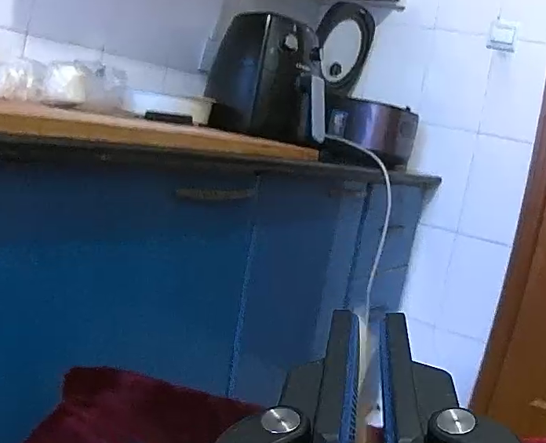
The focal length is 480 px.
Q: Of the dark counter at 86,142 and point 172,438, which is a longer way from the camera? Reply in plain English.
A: Probably the dark counter at 86,142.
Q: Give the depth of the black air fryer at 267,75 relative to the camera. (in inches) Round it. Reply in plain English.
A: Its depth is about 39 inches.
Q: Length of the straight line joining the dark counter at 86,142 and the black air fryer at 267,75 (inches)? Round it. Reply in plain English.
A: 23 inches
